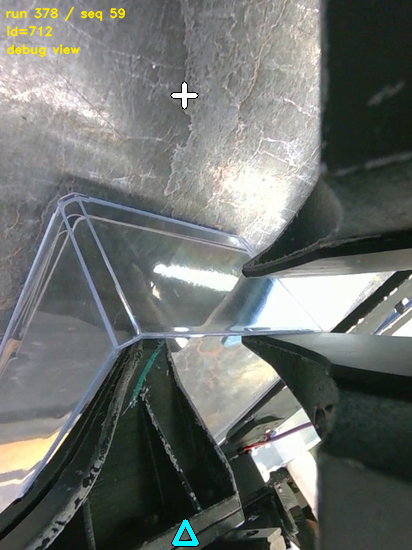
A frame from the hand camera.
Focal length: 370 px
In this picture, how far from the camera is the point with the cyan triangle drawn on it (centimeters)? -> 11.2 centimeters
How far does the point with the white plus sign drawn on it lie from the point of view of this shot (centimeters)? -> 11.9 centimeters
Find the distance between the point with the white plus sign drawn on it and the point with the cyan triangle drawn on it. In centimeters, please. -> 13.8 centimeters
